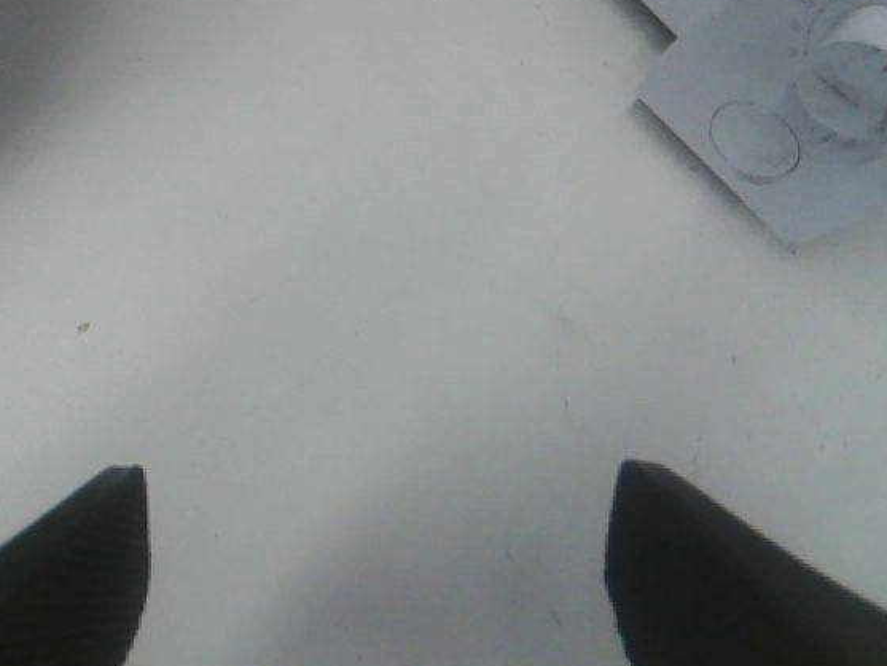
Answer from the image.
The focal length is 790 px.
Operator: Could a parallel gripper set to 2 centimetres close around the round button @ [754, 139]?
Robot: No
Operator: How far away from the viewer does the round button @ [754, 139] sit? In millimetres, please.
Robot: 303 millimetres
